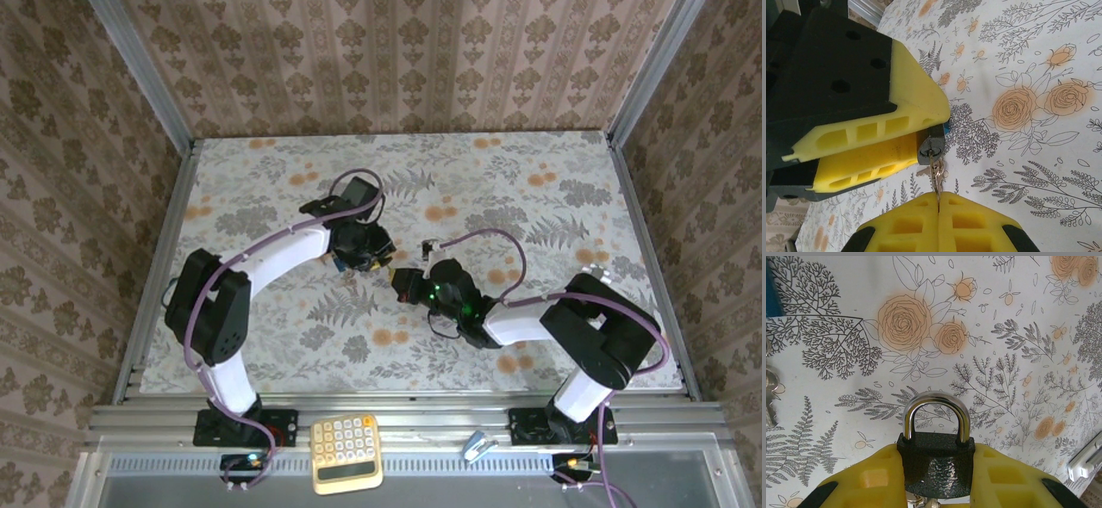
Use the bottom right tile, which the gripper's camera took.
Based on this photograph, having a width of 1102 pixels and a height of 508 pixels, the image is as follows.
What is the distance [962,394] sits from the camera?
199 millimetres

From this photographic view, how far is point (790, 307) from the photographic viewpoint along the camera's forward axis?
11.4 cm

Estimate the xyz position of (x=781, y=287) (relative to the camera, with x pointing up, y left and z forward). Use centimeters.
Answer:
(5.1, 8.3, 11.0)

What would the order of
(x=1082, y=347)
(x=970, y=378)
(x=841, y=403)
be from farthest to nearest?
(x=1082, y=347)
(x=970, y=378)
(x=841, y=403)

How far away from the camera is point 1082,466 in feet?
1.28

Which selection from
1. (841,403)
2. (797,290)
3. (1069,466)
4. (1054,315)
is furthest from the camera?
(1069,466)

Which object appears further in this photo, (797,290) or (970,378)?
(970,378)

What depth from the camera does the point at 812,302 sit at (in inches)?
4.64

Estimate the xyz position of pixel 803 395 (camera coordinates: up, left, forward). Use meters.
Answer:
(-0.008, 0.088, 0.134)

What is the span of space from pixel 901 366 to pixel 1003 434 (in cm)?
16.7

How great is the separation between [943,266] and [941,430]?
0.14m

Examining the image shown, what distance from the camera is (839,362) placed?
137 millimetres

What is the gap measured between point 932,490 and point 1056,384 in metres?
0.25

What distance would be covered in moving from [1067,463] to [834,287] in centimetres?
46.9

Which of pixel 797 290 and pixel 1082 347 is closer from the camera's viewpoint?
pixel 797 290

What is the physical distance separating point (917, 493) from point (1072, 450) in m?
0.40

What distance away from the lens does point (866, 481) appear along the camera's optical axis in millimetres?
69

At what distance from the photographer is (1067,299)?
21.5 cm

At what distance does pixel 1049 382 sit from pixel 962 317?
0.16 m

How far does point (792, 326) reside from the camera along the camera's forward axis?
4.65 inches

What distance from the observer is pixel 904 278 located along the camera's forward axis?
0.14m

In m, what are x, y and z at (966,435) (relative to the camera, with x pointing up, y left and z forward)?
(-0.022, -0.013, 0.085)

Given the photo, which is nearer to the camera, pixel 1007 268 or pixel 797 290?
pixel 797 290
